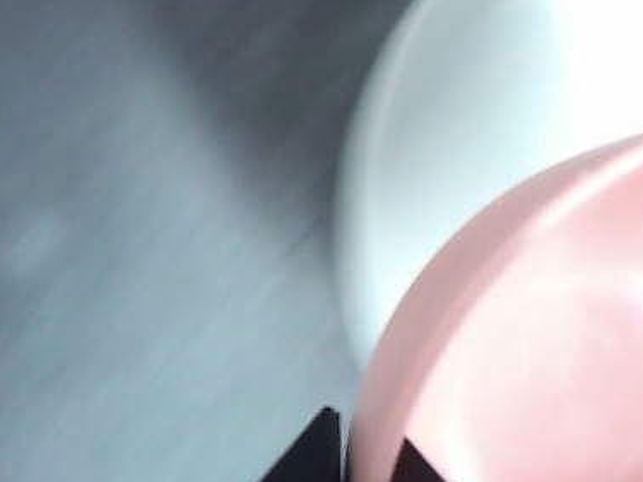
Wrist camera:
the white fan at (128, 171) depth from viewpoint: Not in the image
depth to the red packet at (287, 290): Red packet not visible
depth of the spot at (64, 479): 23.9 cm
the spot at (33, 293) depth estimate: 23.2 cm
